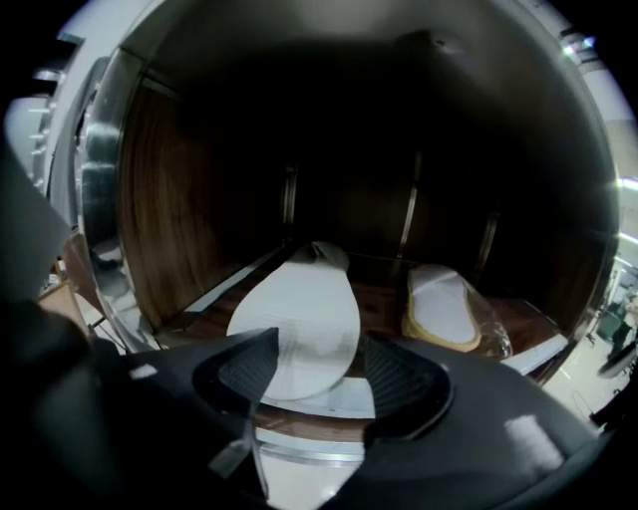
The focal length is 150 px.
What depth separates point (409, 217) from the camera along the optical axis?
14.47 inches

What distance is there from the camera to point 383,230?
389 millimetres

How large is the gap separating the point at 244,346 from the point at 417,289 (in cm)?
21.3

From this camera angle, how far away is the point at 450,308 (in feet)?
0.438

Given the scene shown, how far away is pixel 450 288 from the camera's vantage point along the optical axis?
6.56 inches

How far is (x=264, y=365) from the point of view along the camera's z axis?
0.243ft

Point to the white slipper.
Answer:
(298, 320)

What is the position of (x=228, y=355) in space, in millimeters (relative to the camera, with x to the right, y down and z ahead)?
(-38, 43, 50)

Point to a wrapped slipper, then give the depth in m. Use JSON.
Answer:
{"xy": [439, 309], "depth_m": 0.137}

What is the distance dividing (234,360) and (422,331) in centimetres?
15.3

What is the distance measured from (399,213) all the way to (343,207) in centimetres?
15.2

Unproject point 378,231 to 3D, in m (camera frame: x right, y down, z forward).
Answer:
(0.158, -0.060, 0.391)

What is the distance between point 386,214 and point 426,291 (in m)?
0.253

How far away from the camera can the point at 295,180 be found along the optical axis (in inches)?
14.58

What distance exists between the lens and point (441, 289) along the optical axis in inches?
6.71

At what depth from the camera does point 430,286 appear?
0.604 ft

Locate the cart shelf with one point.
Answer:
(384,294)
